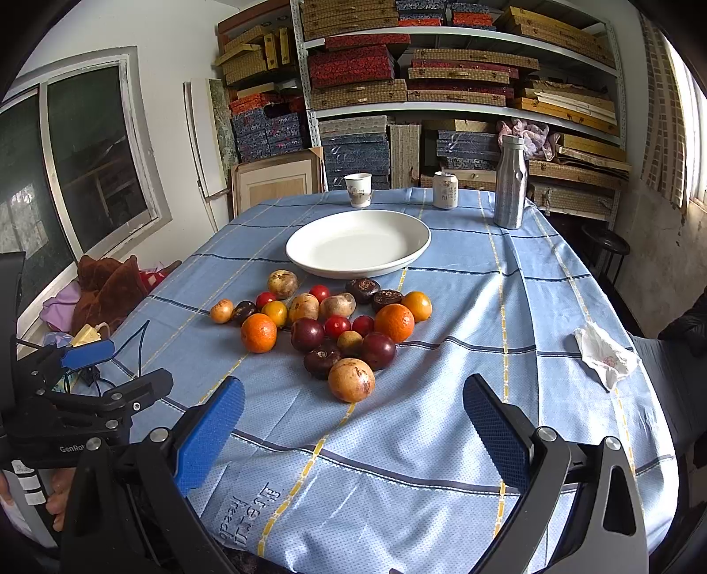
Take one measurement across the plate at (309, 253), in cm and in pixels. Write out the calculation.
True size ≈ 25.4 cm
Opposite edges: (285, 247), (431, 239)
Apparent size = √((431 - 285)² + (247 - 239)²) = 146 px
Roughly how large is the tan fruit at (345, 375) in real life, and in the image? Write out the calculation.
True size ≈ 4.3 cm
Opposite edges: (334, 364), (367, 396)
Apparent size = √((367 - 334)² + (396 - 364)²) = 46 px
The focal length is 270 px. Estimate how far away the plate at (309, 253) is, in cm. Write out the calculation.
Depth = focal length · true size / apparent size = 270 · 25.4 / 146 = 47.0 cm
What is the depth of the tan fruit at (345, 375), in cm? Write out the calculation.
Depth = focal length · true size / apparent size = 270 · 4.3 / 46 = 25.2 cm
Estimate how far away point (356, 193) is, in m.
0.679
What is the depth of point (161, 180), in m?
1.112
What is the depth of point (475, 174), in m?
1.271
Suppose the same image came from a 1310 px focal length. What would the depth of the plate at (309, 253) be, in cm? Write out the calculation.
Depth = focal length · true size / apparent size = 1310 · 25.4 / 146 = 227.9 cm
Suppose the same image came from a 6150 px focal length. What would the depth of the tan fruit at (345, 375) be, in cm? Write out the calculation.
Depth = focal length · true size / apparent size = 6150 · 4.3 / 46 = 574.9 cm
